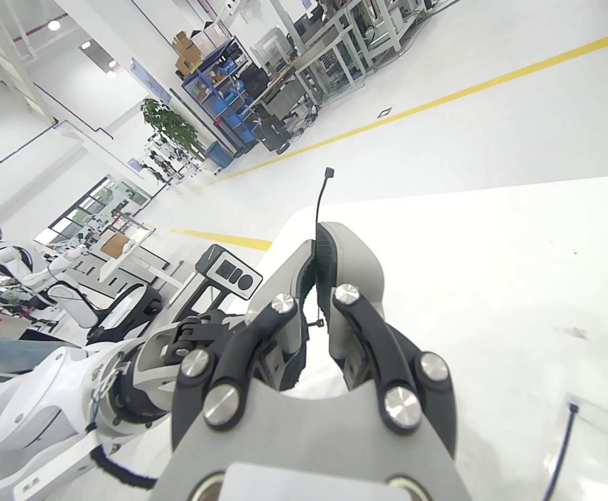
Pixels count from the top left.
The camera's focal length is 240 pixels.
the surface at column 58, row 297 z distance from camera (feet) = 7
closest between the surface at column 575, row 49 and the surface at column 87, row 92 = surface at column 575, row 49
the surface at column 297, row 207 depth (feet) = 7
